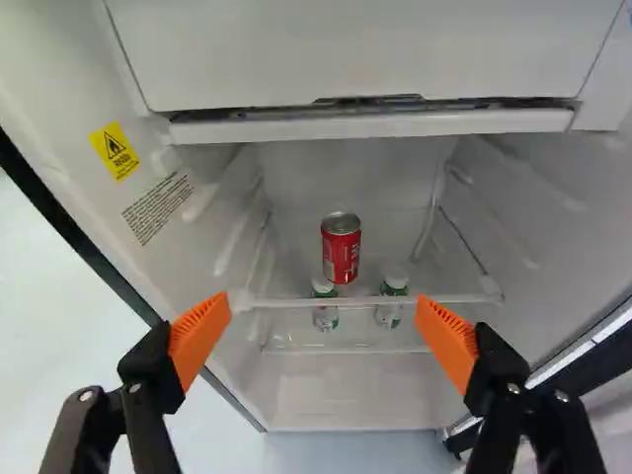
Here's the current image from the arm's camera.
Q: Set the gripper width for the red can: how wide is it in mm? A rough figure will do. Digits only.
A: 53
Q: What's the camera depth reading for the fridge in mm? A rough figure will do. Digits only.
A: 197
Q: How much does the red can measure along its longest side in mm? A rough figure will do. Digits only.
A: 112
